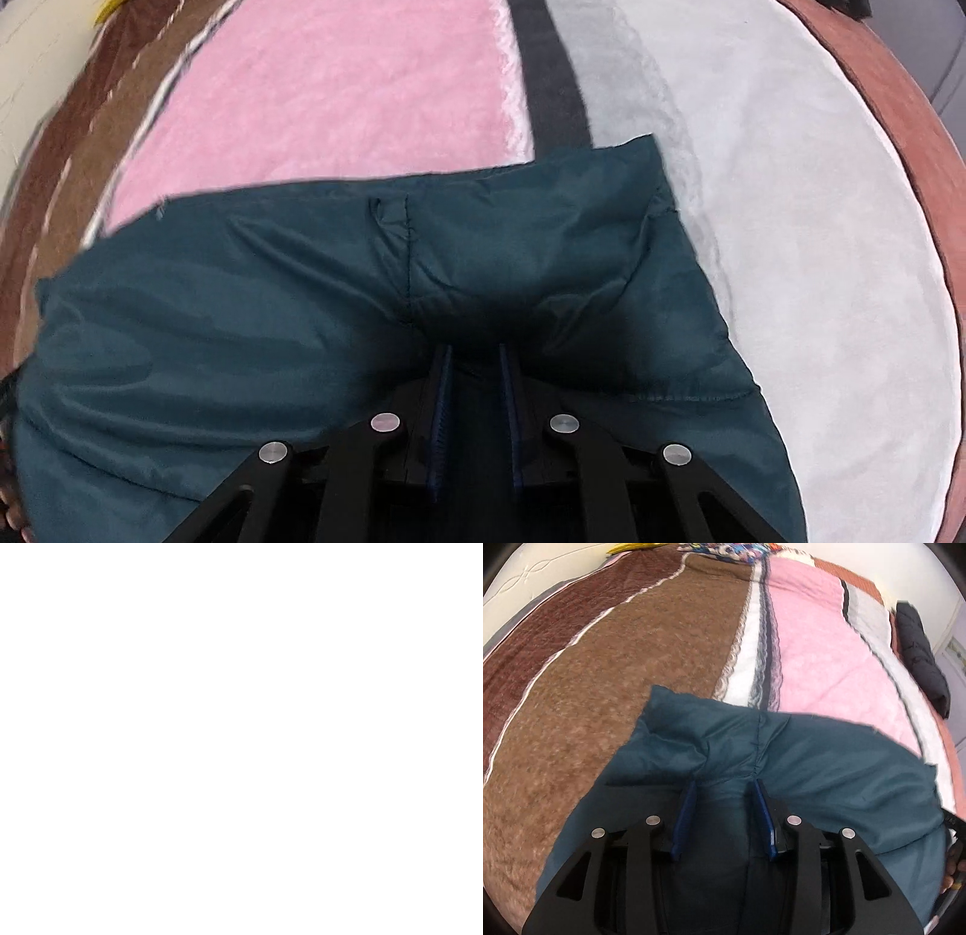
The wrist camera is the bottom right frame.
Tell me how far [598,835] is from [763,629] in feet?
1.18

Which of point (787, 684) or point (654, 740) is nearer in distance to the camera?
point (654, 740)

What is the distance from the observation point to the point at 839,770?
0.457 ft

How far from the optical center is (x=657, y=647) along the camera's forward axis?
23.0cm

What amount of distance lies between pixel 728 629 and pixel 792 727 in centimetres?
21.6

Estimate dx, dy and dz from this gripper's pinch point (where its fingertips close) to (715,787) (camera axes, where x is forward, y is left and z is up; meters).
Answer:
(0.004, 0.005, 0.000)

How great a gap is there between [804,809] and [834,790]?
37 mm

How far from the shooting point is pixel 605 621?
263mm

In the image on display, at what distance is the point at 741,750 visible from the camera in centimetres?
14.1

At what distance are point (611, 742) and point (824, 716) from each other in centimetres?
23.2

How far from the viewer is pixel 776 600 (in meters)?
0.42

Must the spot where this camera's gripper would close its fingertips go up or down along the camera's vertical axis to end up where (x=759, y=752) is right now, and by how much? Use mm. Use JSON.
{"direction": "up", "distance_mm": 26}

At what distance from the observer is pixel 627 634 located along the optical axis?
0.791 ft

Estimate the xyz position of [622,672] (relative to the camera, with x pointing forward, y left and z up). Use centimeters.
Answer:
(19.9, 12.5, 8.6)

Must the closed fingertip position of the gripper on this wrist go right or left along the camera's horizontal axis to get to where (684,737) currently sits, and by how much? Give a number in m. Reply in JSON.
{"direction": "left", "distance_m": 0.030}

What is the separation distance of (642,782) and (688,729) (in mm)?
56

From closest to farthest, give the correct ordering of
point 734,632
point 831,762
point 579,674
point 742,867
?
point 742,867 < point 831,762 < point 579,674 < point 734,632

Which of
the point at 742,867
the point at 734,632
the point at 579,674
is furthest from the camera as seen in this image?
the point at 734,632

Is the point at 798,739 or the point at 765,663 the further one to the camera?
the point at 765,663

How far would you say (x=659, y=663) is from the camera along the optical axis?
8.37 inches

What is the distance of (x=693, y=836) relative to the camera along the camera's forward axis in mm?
109

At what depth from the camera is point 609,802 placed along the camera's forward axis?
0.368ft

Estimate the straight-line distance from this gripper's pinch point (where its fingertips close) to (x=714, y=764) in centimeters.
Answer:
1.9

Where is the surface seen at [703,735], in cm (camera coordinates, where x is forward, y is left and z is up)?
(14.4, 1.5, 0.4)

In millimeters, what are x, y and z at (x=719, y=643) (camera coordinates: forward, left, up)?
(248, 5, 142)

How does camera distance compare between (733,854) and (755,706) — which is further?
(755,706)

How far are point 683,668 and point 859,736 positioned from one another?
227mm
